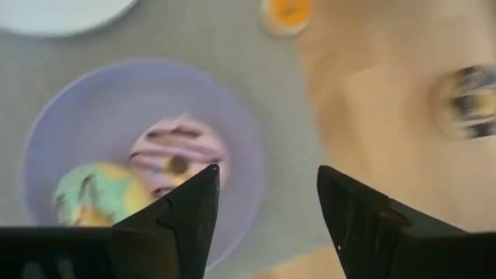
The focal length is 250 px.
Input: Picture the gripper moving 19 centimetres forward the way it points: would its fingertips end up past the pink donut? Answer in JSON.
Output: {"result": true}
Input: To bring the pink donut to the purple plate @ [91, 122], is the motion to the right or to the left in the image? Answer in JSON.
Output: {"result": "left"}
Input: Would a 6 centimetres advance of the gripper leave its fingertips short of the spot where they're even with the purple plate @ [91, 122]? Answer in JSON.
Output: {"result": true}
